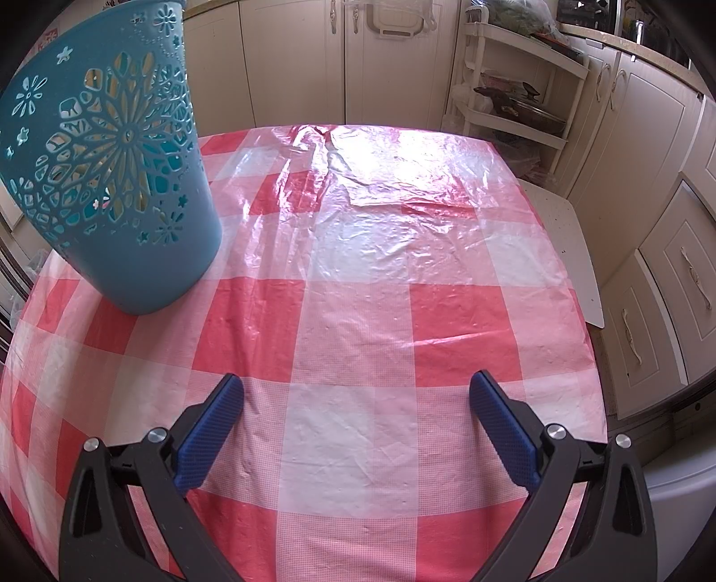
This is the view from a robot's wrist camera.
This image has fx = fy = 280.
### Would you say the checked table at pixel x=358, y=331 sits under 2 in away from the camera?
nope

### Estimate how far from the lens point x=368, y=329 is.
~13.1 cm

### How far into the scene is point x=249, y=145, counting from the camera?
~24.3 cm

